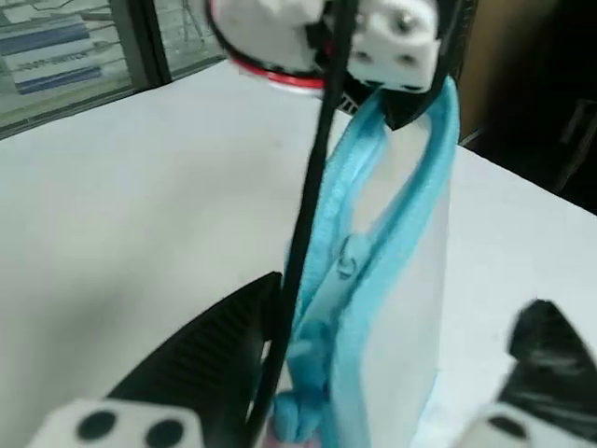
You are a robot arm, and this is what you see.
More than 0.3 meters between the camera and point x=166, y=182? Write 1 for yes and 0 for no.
1
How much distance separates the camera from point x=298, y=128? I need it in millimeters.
Depth: 506 millimeters.
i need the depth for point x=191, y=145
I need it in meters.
Its depth is about 0.478 meters.
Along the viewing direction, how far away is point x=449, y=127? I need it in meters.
0.154 meters, roughly.
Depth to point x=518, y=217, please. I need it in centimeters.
I'd estimate 40.2 centimeters.
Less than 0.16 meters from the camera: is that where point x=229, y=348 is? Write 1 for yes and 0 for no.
1
